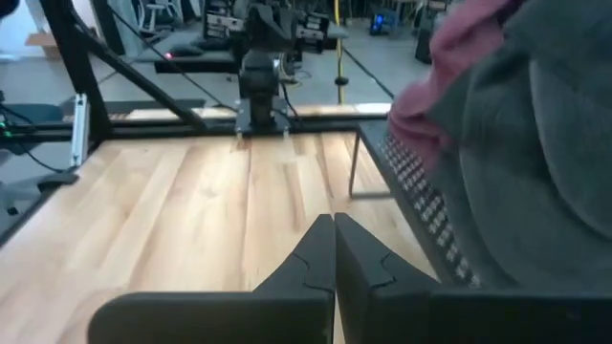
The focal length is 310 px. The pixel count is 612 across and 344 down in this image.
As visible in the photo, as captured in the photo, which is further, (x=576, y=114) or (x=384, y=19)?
(x=384, y=19)

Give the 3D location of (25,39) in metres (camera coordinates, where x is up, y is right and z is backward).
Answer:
(1.913, -3.953, -4.367)

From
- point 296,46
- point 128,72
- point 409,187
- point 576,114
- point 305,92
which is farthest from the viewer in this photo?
point 305,92

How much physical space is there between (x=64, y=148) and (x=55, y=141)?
0.036 m

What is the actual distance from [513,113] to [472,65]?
0.063 metres

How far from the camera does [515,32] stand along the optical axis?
227mm

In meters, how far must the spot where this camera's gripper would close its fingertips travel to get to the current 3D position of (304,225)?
0.368

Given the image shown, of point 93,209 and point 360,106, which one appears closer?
point 93,209

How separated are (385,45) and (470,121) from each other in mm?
6203

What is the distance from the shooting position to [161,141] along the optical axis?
0.696m

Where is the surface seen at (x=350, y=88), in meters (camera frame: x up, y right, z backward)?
(1.029, 0.566, -3.718)

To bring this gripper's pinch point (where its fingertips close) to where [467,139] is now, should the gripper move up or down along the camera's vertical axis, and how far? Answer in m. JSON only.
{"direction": "up", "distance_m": 0.047}

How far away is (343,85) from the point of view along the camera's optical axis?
4.461ft

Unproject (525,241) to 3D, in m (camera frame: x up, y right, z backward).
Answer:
(-0.045, 0.147, -0.203)

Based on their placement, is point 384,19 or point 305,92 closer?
point 305,92

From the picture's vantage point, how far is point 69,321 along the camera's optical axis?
33.4 cm

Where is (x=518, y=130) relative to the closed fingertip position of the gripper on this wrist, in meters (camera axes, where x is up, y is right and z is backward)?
(0.049, 0.142, -0.108)

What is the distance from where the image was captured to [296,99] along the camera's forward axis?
336.4 cm

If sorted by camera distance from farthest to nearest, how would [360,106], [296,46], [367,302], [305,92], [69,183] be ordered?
[305,92], [360,106], [69,183], [296,46], [367,302]

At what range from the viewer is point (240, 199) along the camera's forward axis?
0.525 m

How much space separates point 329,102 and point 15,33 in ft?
14.940

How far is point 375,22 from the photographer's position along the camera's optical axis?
6.351m

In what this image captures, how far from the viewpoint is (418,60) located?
194.48 inches

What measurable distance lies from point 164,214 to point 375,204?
340 millimetres

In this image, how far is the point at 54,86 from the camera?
11.431ft

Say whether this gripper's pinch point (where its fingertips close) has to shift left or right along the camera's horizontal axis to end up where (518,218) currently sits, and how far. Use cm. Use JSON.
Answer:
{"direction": "right", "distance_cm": 13.8}

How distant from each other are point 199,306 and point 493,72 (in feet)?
0.914
